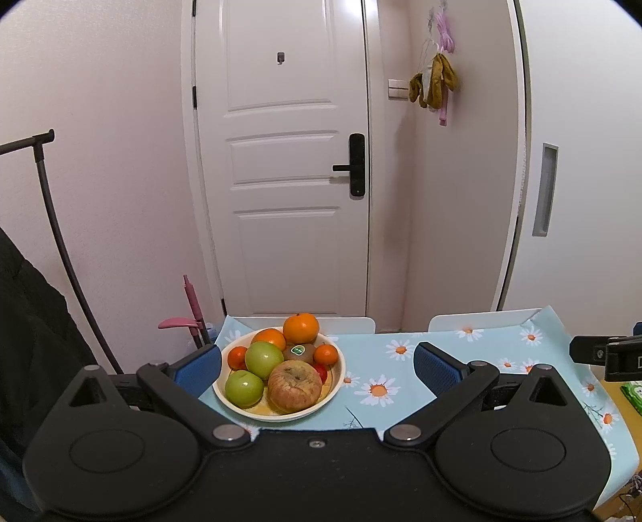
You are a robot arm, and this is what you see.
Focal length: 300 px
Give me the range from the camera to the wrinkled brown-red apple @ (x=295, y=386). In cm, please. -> About 35.9 centimetres
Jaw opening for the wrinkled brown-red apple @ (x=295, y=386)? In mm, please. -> About 72 millimetres
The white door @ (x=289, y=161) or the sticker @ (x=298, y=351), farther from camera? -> The white door
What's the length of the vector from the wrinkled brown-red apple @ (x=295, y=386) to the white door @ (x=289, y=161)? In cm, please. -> About 109.5 centimetres
